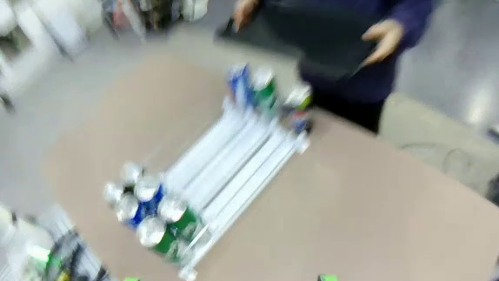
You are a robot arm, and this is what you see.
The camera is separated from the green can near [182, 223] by 51.4cm.
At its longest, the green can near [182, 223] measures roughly 8.6cm.
